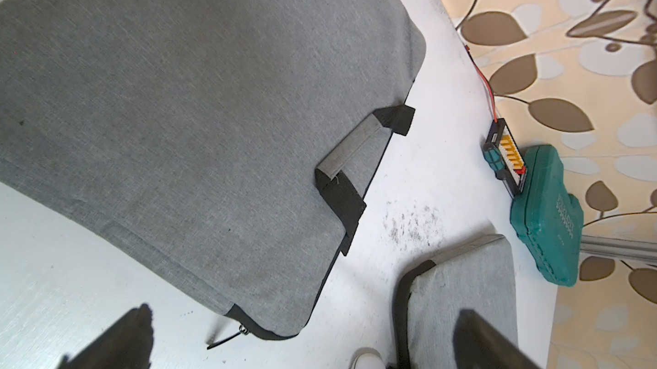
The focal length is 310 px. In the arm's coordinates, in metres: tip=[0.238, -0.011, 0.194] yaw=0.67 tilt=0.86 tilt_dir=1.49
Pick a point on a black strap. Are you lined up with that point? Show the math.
Black strap: pixel (342, 197)
Spot straight below the gripper: (169, 251)
Gap right in the picture ≈ 0.152 m
Gap up in the picture ≈ 0.031 m
Picture right, in the arm's axes = (cos(yaw), sin(yaw)) = (cos(0.67), sin(0.67)) = (0.784, 0.621)
Picture up, in the arm's axes = (-sin(yaw), cos(yaw)) = (-0.621, 0.784)
Move = gap right × picture right + gap up × picture up = 0.152 × (0.784, 0.621) + 0.031 × (-0.621, 0.784) = (0.100, 0.119) m
New position = tip + move = (0.238, -0.011) + (0.100, 0.119) = (0.338, 0.108) m
Distance to move = √(0.100² + 0.119²) = 0.155 m
Lined up (within 0.02 m)? 0.155 ≥ 0.02, so no
